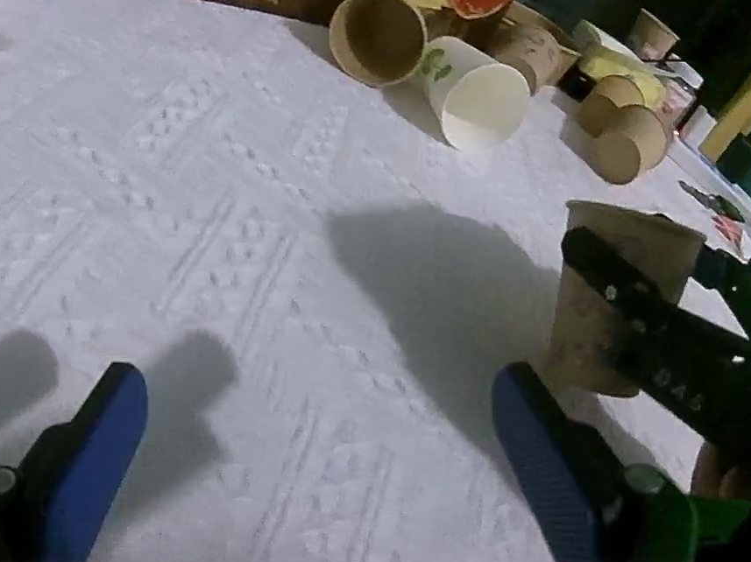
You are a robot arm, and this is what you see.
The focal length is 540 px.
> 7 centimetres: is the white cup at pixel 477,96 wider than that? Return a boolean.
true
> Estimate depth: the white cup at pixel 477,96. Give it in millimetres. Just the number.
369
